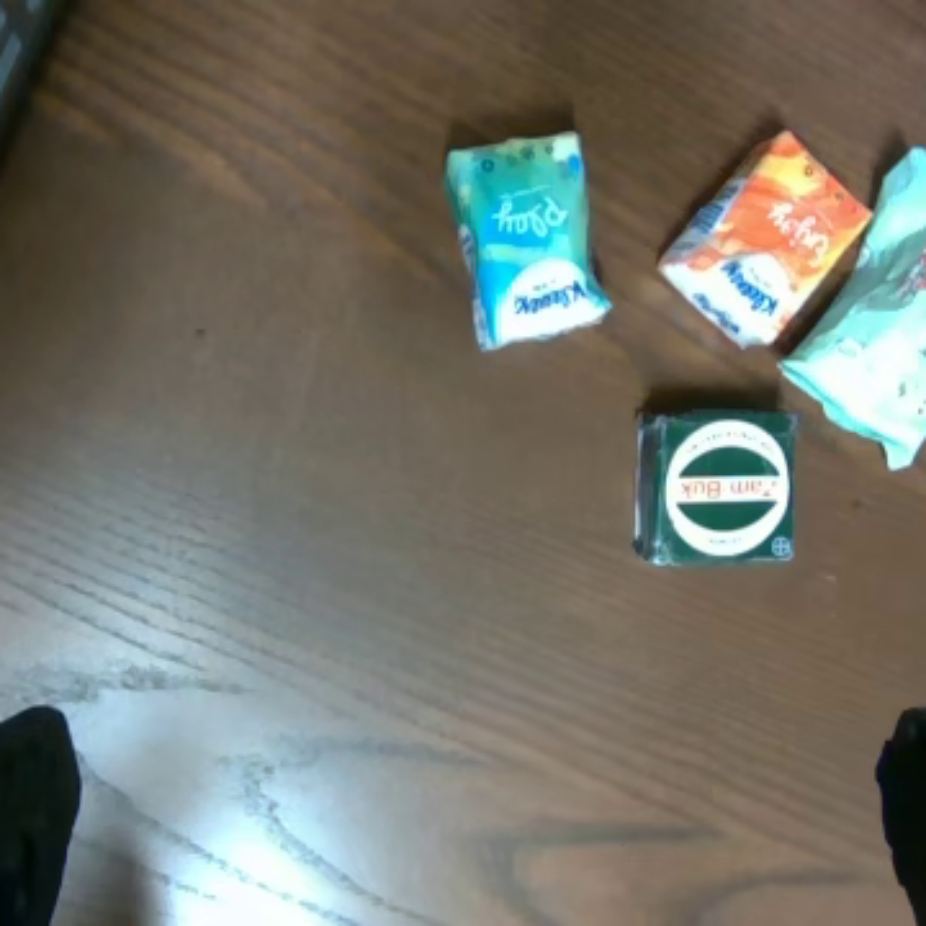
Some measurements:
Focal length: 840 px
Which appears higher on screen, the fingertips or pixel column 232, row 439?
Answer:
pixel column 232, row 439
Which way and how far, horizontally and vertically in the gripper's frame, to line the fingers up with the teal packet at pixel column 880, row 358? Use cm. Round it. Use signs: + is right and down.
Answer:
17, 4
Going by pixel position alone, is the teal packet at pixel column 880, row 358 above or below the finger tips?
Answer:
above
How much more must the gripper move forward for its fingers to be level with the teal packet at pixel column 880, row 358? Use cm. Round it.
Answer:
25
